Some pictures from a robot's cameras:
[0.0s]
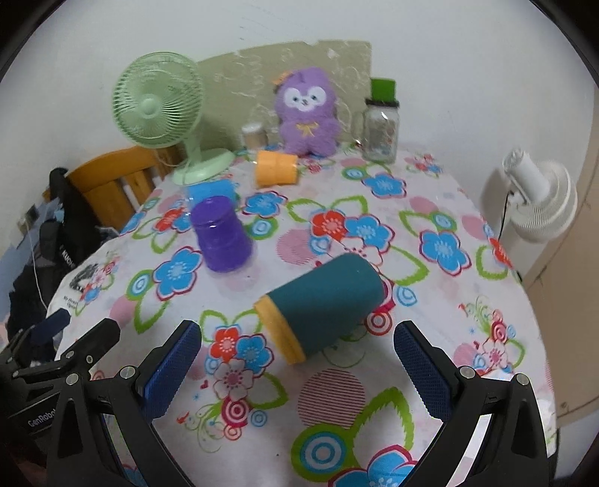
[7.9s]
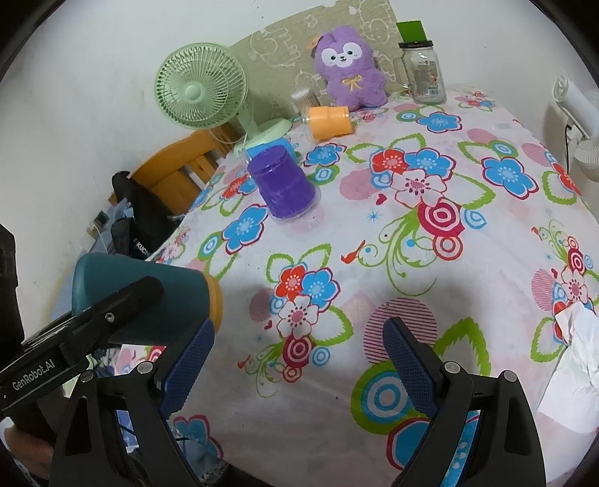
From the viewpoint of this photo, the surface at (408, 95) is 16 inches away.
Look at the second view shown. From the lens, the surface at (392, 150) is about 11 inches away.
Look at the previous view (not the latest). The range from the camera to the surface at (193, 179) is 19 inches.
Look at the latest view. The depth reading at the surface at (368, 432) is 5 inches.
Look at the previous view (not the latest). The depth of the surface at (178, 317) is 10 inches.
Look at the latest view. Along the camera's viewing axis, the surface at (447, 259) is 7 inches out.
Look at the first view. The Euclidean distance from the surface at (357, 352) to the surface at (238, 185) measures 15 inches.
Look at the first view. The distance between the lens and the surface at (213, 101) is 19 inches.
